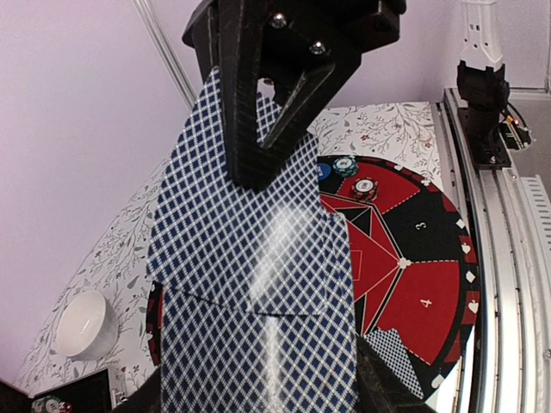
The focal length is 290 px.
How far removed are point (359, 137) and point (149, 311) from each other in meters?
0.497

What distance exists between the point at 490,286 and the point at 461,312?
0.050m

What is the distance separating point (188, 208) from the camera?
0.087 metres

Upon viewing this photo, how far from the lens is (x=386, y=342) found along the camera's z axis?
27.0 cm

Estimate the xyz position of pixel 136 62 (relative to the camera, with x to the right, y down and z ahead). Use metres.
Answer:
(-0.379, -0.389, 0.690)

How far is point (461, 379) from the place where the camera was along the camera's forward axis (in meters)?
0.215

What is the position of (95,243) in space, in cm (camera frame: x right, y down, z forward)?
(-42.4, 9.7, 61.1)

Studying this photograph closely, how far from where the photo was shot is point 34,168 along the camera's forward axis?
0.468 m

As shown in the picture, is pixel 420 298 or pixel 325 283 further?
pixel 420 298

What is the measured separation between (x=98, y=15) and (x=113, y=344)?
74.9cm

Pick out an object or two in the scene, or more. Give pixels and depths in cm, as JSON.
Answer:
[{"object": "top card", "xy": [215, 249], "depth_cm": 8.4}]

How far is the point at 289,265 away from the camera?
0.291 ft

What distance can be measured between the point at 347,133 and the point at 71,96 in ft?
2.052

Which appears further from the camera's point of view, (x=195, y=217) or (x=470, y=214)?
(x=470, y=214)

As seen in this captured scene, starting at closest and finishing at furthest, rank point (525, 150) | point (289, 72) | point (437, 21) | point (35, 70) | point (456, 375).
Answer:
point (289, 72)
point (456, 375)
point (525, 150)
point (35, 70)
point (437, 21)

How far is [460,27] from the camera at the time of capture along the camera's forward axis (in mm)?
489

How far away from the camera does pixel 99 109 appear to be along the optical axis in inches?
23.82

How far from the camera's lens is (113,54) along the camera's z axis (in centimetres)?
61.9
